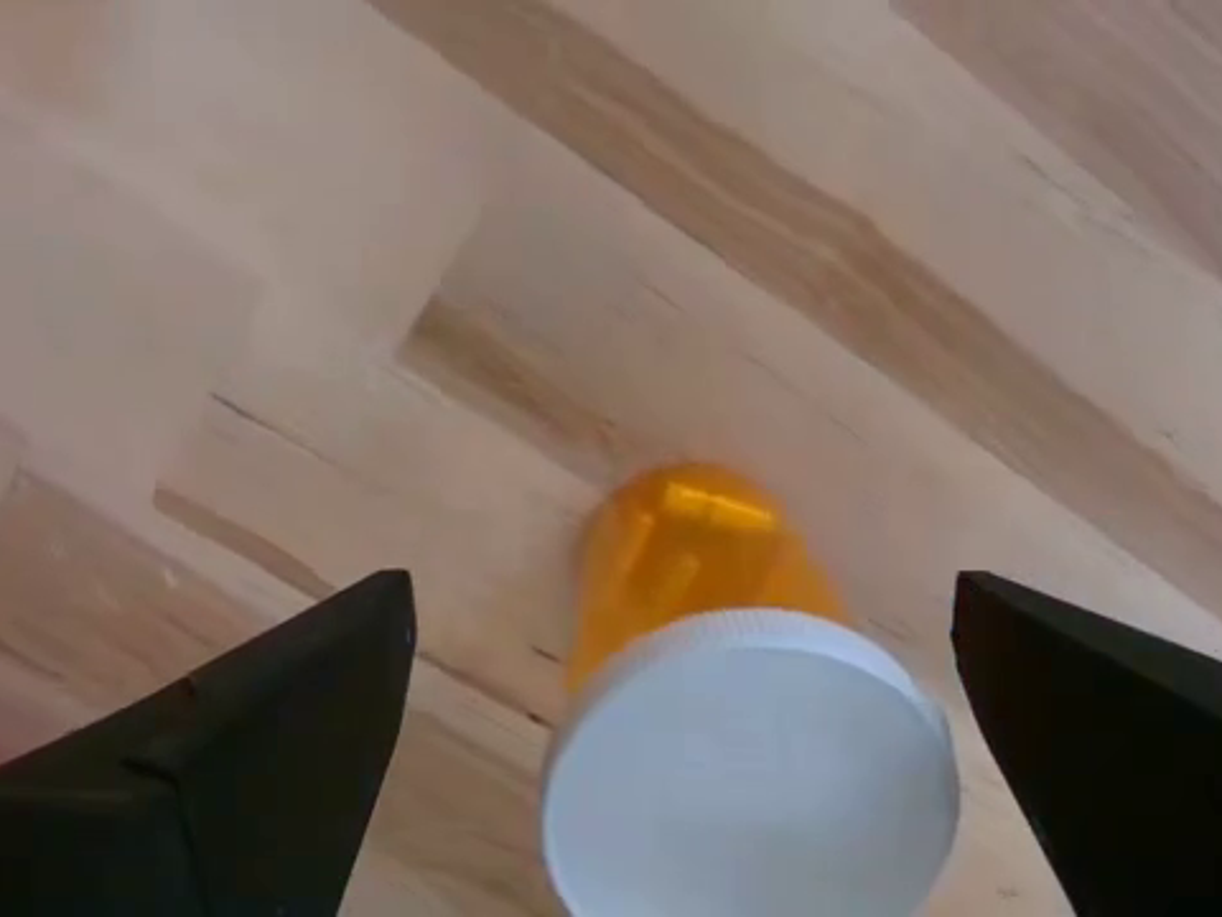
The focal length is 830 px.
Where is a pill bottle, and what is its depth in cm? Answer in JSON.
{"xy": [737, 701], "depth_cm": 8.2}
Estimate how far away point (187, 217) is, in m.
0.131
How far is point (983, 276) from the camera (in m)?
0.137
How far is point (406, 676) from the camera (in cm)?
10.4
